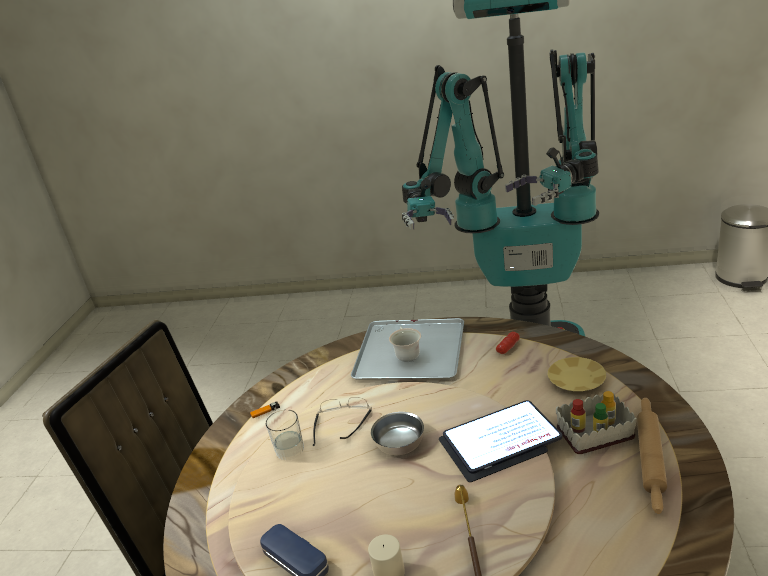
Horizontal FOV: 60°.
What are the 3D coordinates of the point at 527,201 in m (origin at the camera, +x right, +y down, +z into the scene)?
(0.535, -0.323, 2.499)

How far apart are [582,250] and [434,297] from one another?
88.0 cm

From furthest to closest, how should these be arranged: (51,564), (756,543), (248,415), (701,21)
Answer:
(701,21) → (51,564) → (756,543) → (248,415)

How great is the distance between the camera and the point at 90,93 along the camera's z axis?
368.7cm

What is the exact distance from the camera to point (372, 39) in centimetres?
337.6

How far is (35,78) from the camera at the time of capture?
368.1cm

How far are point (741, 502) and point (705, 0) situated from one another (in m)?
2.246

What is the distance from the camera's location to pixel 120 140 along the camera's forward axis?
380.3 cm

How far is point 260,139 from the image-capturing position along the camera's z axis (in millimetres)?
3703

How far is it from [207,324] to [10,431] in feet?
3.765

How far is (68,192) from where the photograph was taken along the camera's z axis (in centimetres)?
400.6

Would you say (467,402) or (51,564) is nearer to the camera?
(467,402)

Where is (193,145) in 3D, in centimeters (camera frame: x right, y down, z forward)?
(-107.1, -80.1, 376.6)

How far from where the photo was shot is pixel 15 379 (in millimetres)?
3635

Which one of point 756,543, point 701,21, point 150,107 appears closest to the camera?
point 756,543

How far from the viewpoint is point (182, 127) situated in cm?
372.2

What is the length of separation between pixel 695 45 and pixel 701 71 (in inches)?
5.19

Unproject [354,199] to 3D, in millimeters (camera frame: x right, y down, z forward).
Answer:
(-168, -504, 3814)

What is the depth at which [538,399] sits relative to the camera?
1767 millimetres

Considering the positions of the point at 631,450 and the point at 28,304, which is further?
the point at 28,304

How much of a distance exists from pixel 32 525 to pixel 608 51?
3.340 metres

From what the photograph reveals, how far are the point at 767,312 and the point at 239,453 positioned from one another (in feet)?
8.888

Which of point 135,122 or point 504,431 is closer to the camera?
point 504,431
